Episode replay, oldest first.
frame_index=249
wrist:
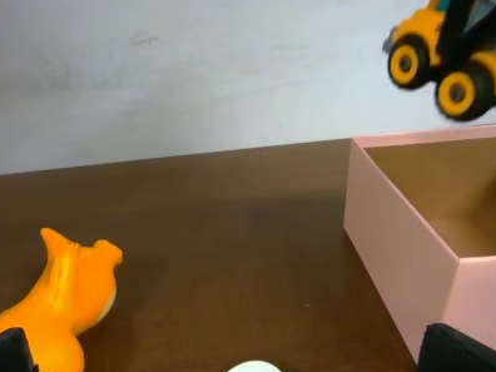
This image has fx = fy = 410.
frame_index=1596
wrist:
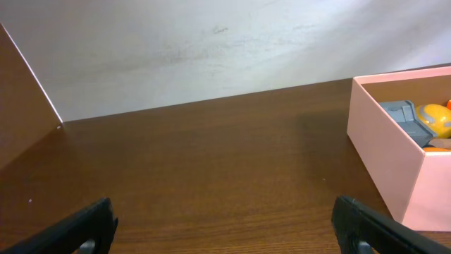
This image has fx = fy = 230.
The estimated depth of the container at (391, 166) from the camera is 0.254 metres.
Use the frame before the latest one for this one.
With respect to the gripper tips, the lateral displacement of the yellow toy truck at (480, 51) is 0.133 metres right.
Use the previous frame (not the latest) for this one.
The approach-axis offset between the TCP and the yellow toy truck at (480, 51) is 0.158 metres.
